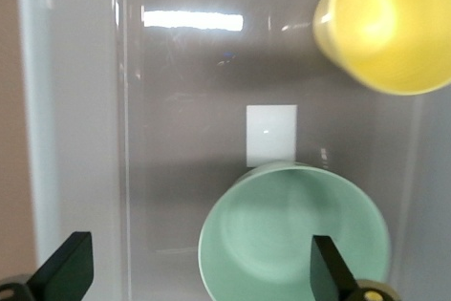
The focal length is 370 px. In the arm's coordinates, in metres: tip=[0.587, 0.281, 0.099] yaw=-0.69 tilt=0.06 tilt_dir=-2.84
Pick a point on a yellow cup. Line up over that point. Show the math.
Yellow cup: at (409, 13)
Where the gripper would land: (218, 178)
Error right in the image ≈ 0.125 m
Error up in the image ≈ 0.112 m
Image right, in the arm's axes = (cos(yaw), sin(yaw)) = (cos(-0.69), sin(-0.69)) = (0.771, -0.637)
Image up, in the arm's axes = (-sin(yaw), cos(yaw)) = (0.637, 0.771)
Move = error right × image right + error up × image up = 0.125 × (0.771, -0.637) + 0.112 × (0.637, 0.771) = (0.168, 0.007) m
New position = tip + move = (0.587, 0.281) + (0.168, 0.007) = (0.755, 0.288) m
Length of the move = √(0.168² + 0.007²) = 0.168 m
Lined up before moving (within 0.02 m)? 0.168 ≥ 0.02, so no
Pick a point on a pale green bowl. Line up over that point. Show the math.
Pale green bowl: at (258, 230)
Where the gripper would land: (218, 178)
Error right in the image ≈ 0.029 m
Error up in the image ≈ -0.042 m
Image right, in the arm's axes = (cos(yaw), sin(yaw)) = (cos(-0.69), sin(-0.69)) = (0.771, -0.637)
Image up, in the arm's axes = (-sin(yaw), cos(yaw)) = (0.637, 0.771)
Move = error right × image right + error up × image up = 0.029 × (0.771, -0.637) + (-0.042) × (0.637, 0.771) = (-0.004, -0.051) m
New position = tip + move = (0.587, 0.281) + (-0.004, -0.051) = (0.583, 0.230) m
Length of the move = √((-0.004)² + (-0.051)²) = 0.051 m
Lined up before moving (within 0.02 m)? 0.051 ≥ 0.02, so no
